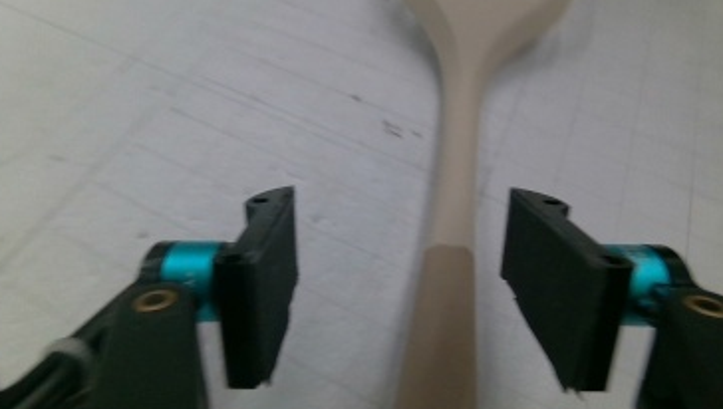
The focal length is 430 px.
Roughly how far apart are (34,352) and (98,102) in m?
0.094

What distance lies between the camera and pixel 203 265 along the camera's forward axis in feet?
0.248

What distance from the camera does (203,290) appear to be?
7.3cm

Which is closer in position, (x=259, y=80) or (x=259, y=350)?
(x=259, y=350)

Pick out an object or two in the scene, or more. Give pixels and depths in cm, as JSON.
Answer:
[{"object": "handle", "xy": [449, 290], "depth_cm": 11.8}]

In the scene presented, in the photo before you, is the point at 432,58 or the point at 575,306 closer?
the point at 575,306

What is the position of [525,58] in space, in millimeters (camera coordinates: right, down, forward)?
(73, -65, 191)

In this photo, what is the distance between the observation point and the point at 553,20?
180 mm

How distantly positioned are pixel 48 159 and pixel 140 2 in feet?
0.291

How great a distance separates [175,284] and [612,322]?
72mm

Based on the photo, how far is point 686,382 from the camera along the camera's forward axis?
5.7 centimetres

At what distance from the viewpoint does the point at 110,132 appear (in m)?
0.159

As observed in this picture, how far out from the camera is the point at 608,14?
0.211m

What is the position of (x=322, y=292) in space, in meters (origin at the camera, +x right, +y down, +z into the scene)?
(-0.012, 0.027, 0.134)

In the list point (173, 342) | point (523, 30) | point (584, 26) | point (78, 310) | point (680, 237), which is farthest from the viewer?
point (584, 26)

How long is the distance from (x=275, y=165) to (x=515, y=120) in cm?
9.7

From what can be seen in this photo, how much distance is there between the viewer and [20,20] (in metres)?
0.186

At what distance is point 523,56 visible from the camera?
0.192m
